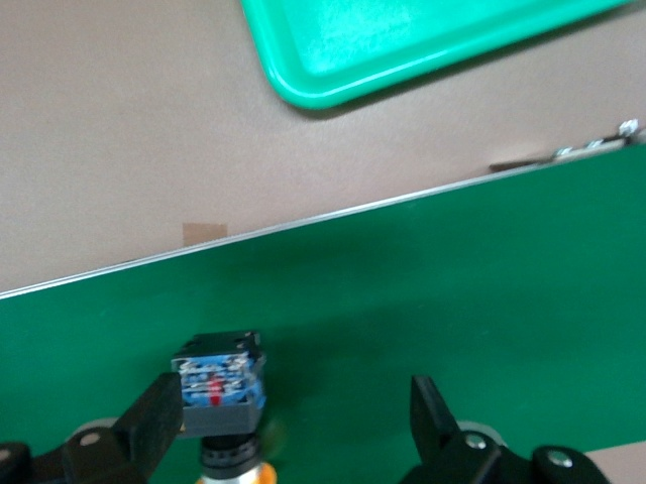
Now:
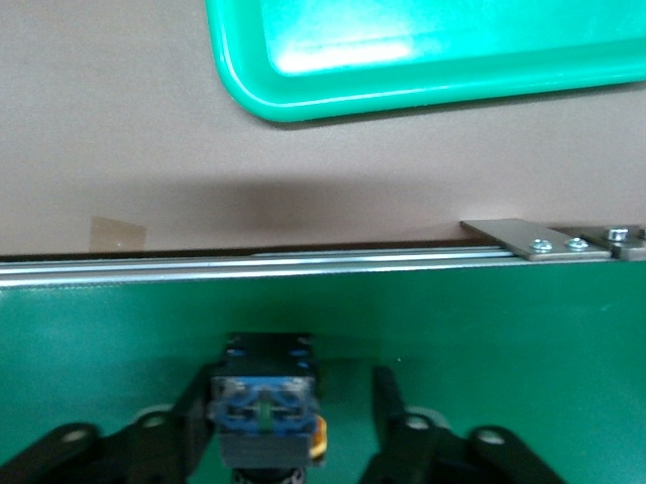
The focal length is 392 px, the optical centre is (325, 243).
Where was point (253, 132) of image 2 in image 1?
[300, 127]
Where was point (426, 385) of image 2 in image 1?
[491, 288]
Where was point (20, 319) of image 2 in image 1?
[156, 289]
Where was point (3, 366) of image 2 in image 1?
[147, 331]
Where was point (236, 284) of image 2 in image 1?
[317, 228]
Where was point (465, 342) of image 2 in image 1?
[516, 242]
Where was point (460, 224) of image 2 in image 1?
[490, 167]
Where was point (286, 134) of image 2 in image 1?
[327, 123]
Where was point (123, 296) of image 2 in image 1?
[230, 255]
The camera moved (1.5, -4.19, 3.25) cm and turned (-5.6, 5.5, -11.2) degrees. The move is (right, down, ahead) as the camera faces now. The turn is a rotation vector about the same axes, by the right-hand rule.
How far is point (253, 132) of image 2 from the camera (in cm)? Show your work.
Same point in image 1: (300, 127)
Lens distortion: small
With the camera's turn undone = (300, 127) rotated by (5.6, -5.5, 11.2) degrees = (289, 76)
Disparity in y = 76 − 132 = -56 px
Pixels from centre = 76 − 243 = -167 px
Depth = (focal length × move down − pixels from centre × move ahead) / disparity = (392 × (-4.19) − (-167) × 3.25) / (-56) = (-1642.48 − (-542.75)) / (-56) = -1099.73 / (-56) = 19.6 cm
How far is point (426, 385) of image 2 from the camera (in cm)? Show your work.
Same point in image 1: (491, 288)
Lens distortion: small
With the camera's turn undone = (491, 288) rotated by (5.6, -5.5, 11.2) degrees = (439, 275)
Disparity in y = 275 − 385 = -110 px
Pixels from centre = 275 − 243 = 32 px
Depth = (focal length × move down − pixels from centre × move ahead) / disparity = (392 × (-4.19) − 32 × 3.25) / (-110) = (-1642.48 − 104) / (-110) = -1746.48 / (-110) = 15.9 cm
